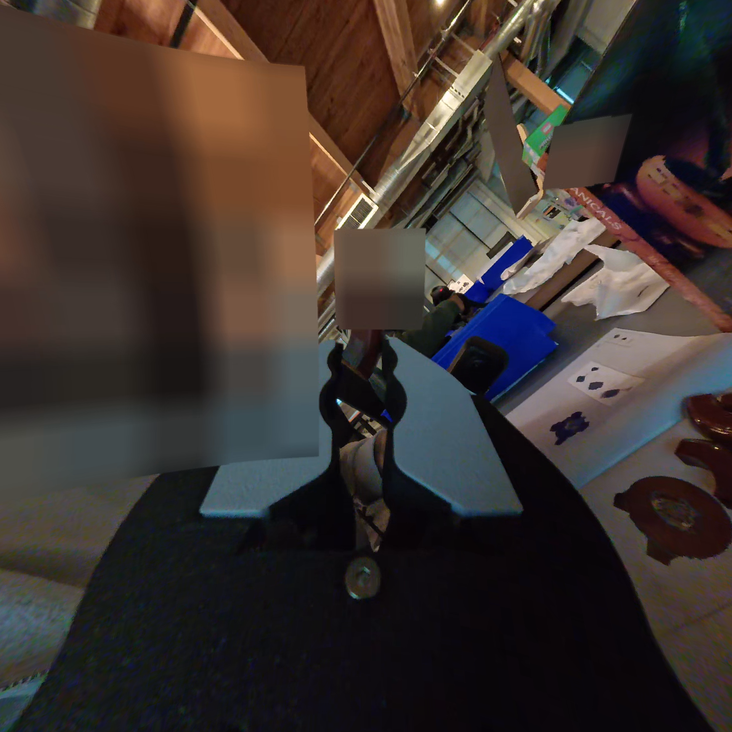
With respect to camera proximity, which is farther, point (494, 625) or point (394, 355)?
point (394, 355)

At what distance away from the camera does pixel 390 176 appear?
4.359m

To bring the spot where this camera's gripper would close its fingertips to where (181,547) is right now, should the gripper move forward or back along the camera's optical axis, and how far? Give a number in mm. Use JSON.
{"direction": "back", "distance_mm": 86}

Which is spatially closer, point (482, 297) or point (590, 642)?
point (590, 642)

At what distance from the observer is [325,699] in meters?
0.038

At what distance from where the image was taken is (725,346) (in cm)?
20.2

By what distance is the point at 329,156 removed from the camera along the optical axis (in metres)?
3.596

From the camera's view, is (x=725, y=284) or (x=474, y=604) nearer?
(x=474, y=604)

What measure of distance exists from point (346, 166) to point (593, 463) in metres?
4.459

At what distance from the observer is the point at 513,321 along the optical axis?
437 millimetres

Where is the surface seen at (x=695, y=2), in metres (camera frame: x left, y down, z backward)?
(-0.099, -0.109, -0.092)

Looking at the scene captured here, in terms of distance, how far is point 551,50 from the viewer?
182.03 inches

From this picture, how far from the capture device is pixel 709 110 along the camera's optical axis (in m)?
0.112

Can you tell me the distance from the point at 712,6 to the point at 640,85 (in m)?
0.036

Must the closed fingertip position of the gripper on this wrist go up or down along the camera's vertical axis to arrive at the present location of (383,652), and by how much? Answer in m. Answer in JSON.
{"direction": "down", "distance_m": 0.049}

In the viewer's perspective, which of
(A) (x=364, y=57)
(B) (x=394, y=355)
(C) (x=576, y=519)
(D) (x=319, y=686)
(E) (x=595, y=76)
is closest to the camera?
(D) (x=319, y=686)

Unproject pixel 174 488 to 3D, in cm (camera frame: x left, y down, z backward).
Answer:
(4.2, 2.7, -6.7)

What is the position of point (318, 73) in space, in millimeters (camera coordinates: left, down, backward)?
(456, -2840, -2977)

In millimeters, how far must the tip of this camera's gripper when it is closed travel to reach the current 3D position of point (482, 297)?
1652

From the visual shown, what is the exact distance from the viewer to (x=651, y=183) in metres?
0.161

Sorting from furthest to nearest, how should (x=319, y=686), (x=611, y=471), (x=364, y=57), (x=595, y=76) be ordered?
(x=364, y=57), (x=611, y=471), (x=595, y=76), (x=319, y=686)

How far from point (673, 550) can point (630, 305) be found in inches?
12.53

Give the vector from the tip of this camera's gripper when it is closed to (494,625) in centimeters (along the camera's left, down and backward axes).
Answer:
(-2.0, 4.8, 9.9)

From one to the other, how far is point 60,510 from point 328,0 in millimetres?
3938

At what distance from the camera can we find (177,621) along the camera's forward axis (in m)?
0.045

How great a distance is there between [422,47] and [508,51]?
1.403 meters

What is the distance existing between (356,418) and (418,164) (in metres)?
3.732
